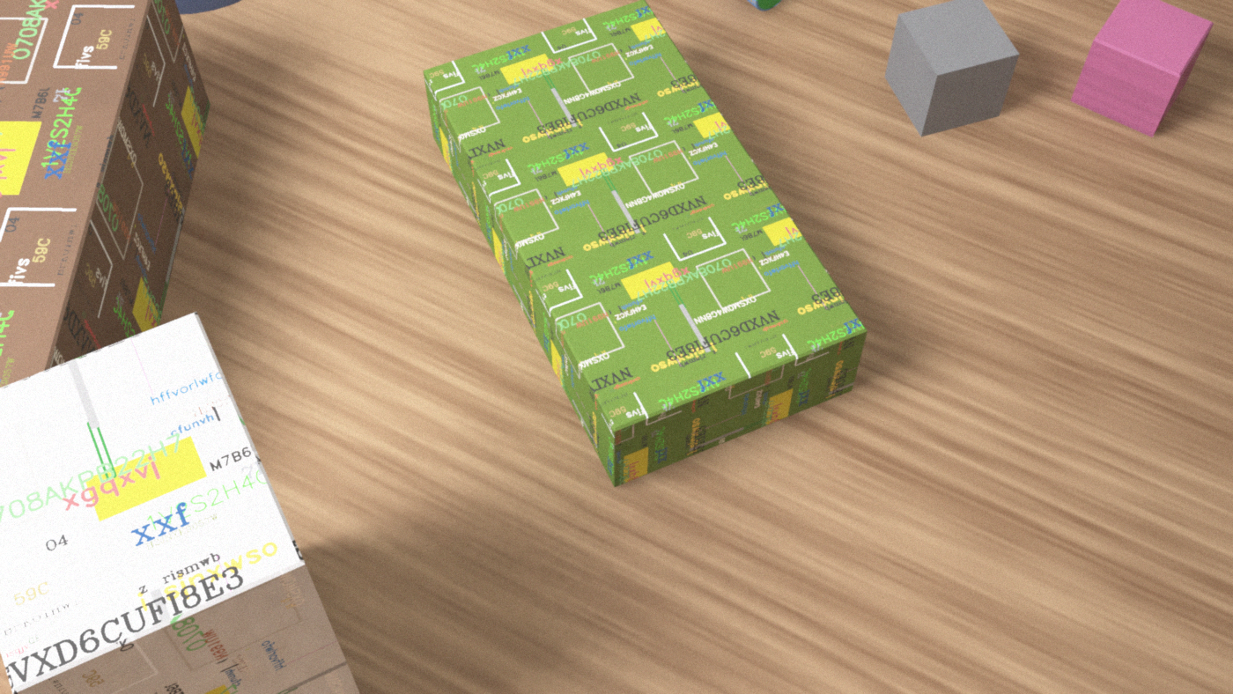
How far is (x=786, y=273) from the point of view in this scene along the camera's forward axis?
18.70 inches

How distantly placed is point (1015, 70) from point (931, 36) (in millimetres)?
56

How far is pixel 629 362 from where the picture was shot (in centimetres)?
45.6

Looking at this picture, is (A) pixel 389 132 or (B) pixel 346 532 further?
(A) pixel 389 132

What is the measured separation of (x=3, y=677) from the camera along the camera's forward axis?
0.44m

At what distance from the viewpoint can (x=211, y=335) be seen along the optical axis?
0.51m

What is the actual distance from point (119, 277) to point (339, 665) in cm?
17.4

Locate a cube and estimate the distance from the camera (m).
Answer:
[1140,62], 0.536 m

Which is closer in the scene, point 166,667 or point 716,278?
point 166,667

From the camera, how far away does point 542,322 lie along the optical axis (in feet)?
1.59

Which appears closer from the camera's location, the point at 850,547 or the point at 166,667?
the point at 166,667

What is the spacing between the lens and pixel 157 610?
1.007 ft

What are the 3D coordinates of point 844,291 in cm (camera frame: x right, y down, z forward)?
(8.2, -2.0, 51.8)

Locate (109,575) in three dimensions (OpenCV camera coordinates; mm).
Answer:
(-110, 49, 311)

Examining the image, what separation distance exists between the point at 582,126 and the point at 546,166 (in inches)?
0.89

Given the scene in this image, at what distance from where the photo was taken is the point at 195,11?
0.59 meters

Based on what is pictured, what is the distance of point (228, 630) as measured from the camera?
0.32 metres

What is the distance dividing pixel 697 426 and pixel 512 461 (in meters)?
0.06
